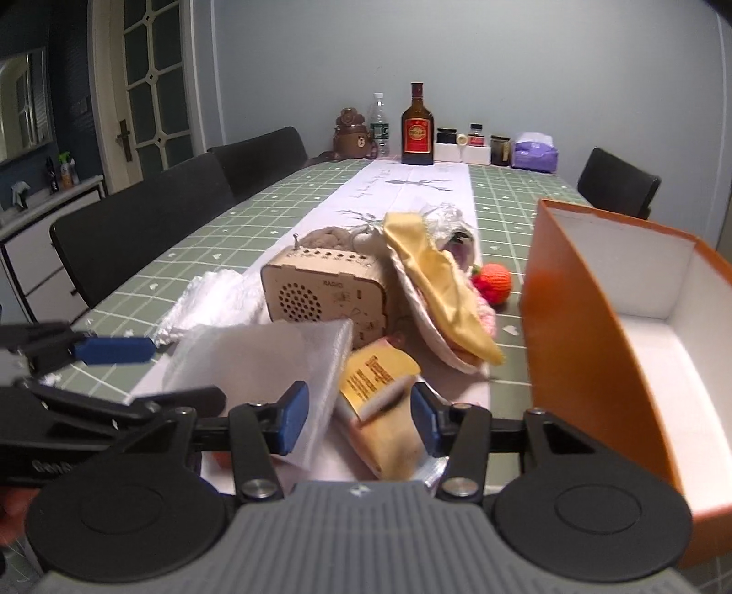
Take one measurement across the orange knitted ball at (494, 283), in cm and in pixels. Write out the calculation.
Physical span ~ 4.1 cm
Opposite edges: (481, 267), (508, 299)
Span in the image = sqrt((508 - 481)**2 + (299 - 267)**2) = 42 px
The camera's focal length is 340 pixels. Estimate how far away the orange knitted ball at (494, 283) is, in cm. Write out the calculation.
Distance from the camera = focal length * physical span / span in the image = 340 * 4.1 / 42 = 33.2 cm
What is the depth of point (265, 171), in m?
0.818
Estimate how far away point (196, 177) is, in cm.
60.5
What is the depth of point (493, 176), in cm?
83.1
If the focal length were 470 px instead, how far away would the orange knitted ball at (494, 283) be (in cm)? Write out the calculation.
Distance from the camera = focal length * physical span / span in the image = 470 * 4.1 / 42 = 45.9 cm
